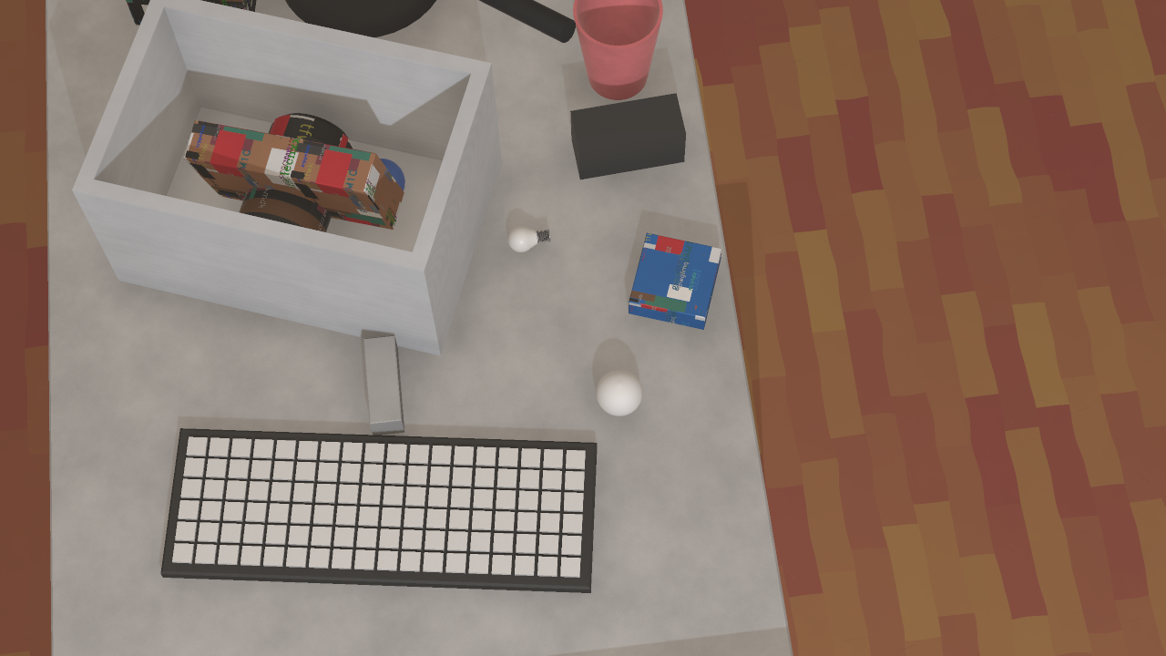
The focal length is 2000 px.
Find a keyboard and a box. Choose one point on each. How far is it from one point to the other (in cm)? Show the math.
Keyboard: pixel (382, 510), depth ~ 168.3 cm
Box: pixel (295, 171), depth ~ 169.0 cm
Difference across the image ~ 29.5 cm
Depth difference = 169.0 - 168.3 = 0.7 cm
Straight-line distance = sqrt(difference across the image**2 + depth difference**2) = sqrt(29.5**2 + 0.7**2) = 29.5 cm
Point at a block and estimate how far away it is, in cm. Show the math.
Location: (383, 385)
Edge pixels: (379, 337), (387, 433)
Span in pixels = sqrt((387 - 379)**2 + (433 - 337)**2) = 96 px
Actual span ~ 8.5 cm
Distance from the camera = focal length * actual span / span in pixels = 2000 * 8.5 / 96 = 177.1 cm
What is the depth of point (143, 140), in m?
1.73
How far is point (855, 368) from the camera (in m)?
2.47
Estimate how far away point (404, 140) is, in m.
1.82
